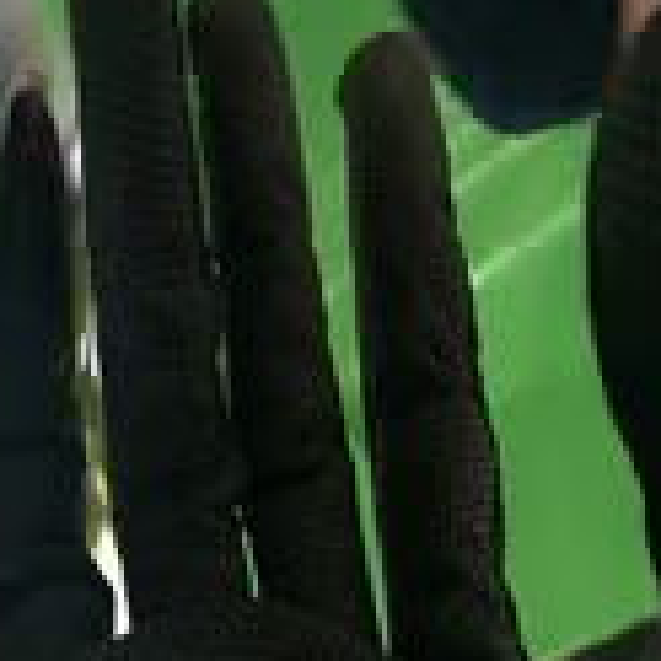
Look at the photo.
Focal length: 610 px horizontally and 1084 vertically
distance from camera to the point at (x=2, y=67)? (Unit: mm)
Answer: Approximately 2560 millimetres.
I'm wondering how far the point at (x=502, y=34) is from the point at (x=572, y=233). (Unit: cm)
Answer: roughly 65.1 centimetres
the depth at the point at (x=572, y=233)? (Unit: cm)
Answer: 119.0 centimetres.
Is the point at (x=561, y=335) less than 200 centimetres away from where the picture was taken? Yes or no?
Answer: yes
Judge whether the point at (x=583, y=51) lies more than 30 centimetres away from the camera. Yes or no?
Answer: yes
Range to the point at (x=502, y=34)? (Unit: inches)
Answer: It's 23.9 inches away.
